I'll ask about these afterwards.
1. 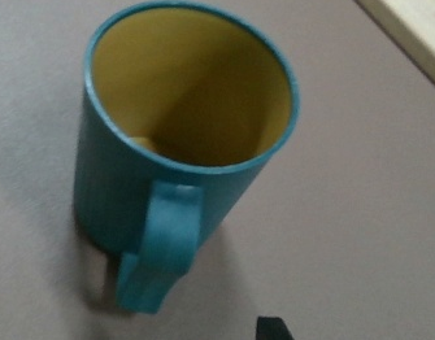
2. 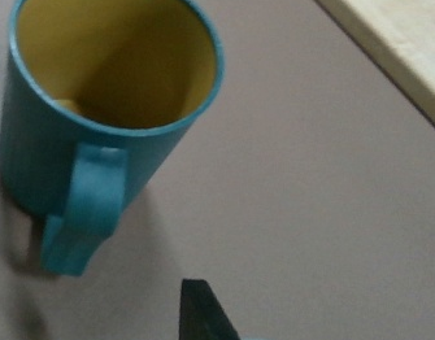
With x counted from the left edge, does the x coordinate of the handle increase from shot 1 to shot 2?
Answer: no
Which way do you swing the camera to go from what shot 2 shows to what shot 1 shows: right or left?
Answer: left
